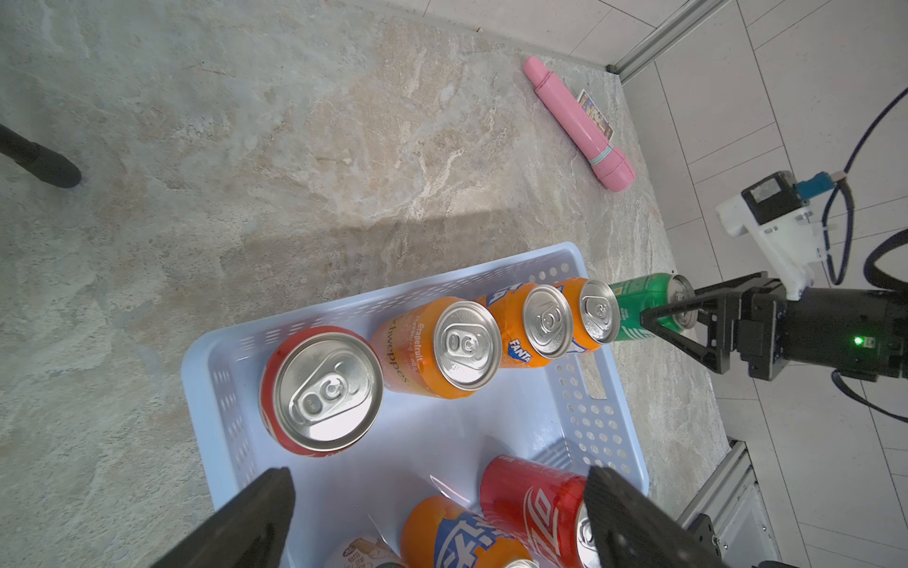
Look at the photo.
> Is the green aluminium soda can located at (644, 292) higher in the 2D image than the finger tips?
yes
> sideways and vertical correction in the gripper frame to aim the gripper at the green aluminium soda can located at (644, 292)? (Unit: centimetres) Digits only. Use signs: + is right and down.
21.5, 5.7
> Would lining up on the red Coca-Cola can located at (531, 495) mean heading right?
yes
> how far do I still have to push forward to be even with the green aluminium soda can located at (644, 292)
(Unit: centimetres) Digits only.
23.7
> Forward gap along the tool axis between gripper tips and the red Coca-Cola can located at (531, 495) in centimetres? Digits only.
9.6
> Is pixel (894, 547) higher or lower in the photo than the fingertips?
lower
